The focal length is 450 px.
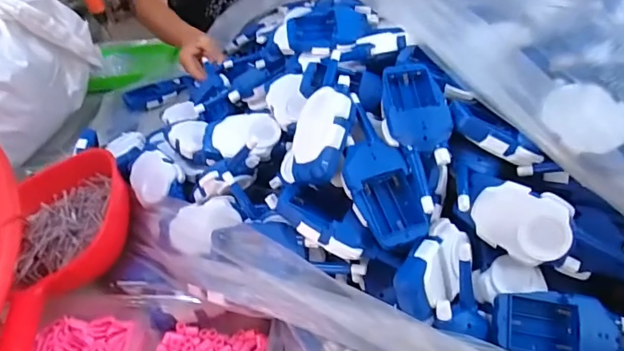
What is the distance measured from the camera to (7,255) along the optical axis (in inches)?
16.93

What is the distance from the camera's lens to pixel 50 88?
0.80 m

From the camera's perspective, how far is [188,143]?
0.61 m

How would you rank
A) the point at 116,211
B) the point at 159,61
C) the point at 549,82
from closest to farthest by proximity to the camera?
the point at 549,82 → the point at 116,211 → the point at 159,61

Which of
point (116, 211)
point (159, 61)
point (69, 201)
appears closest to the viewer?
point (116, 211)

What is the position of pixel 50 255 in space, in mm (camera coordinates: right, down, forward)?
(-351, 107, 611)

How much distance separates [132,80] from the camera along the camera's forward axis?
96.3 centimetres

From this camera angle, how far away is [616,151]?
0.40m

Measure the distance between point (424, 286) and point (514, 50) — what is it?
290 millimetres

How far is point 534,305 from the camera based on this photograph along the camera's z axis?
42.5cm

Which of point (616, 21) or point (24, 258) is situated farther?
point (24, 258)

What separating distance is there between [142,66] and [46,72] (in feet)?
1.13

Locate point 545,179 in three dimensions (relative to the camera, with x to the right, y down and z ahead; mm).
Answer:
(240, 4, 466)

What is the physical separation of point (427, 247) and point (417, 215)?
3.6 centimetres

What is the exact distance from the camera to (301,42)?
1.986 feet

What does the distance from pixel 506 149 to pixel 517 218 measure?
70mm

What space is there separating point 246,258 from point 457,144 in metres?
0.25

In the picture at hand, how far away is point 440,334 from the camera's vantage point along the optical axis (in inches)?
15.52

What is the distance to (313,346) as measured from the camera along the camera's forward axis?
1.476 ft

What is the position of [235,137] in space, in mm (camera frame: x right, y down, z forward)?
(-98, -49, 581)

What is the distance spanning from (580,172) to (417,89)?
0.18 m

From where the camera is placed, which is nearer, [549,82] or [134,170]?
[549,82]

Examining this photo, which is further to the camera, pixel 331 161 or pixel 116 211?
pixel 116 211
